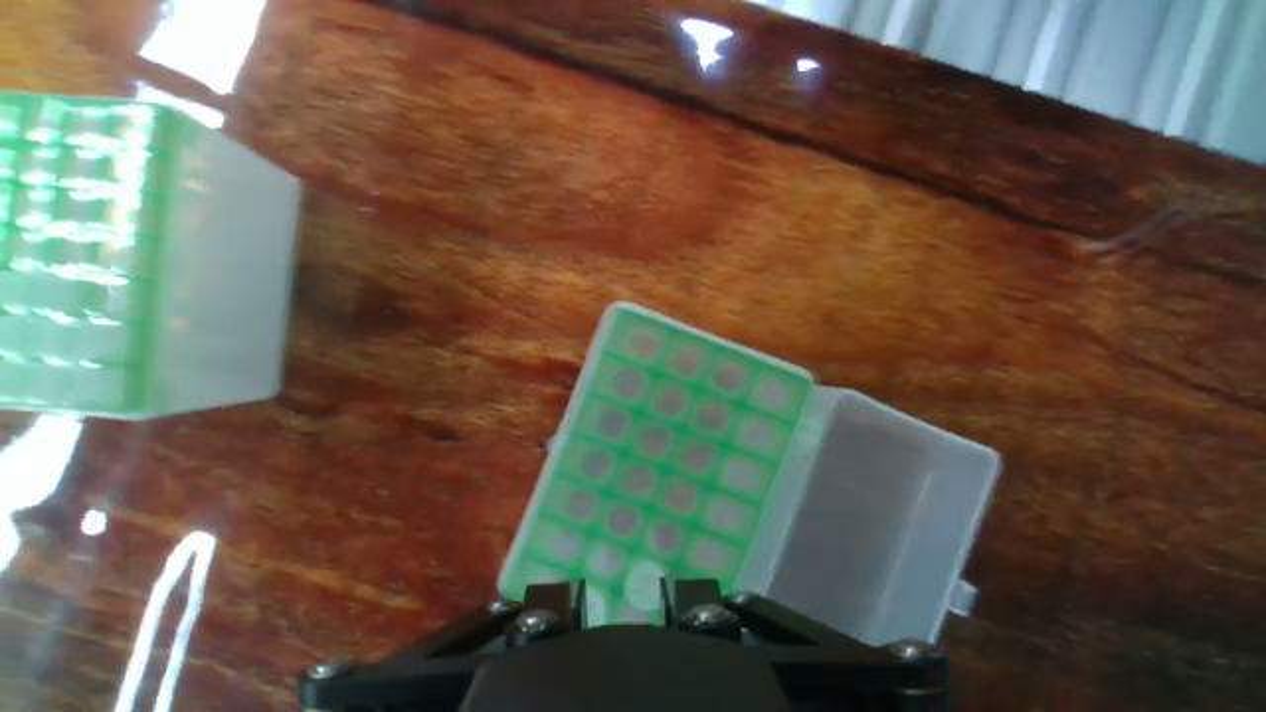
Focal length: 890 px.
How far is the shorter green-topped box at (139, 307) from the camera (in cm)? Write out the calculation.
True span ≈ 12.2 cm
Endpoints: (133, 418), (152, 105)
Span in pixels = sqrt((152 - 133)^2 + (418 - 105)^2) = 314 px
Distance from the camera = focal length * true span / span in pixels = 890 * 12.2 / 314 = 34.6 cm
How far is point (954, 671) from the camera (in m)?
0.482
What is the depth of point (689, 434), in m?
0.347
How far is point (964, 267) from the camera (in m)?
0.478
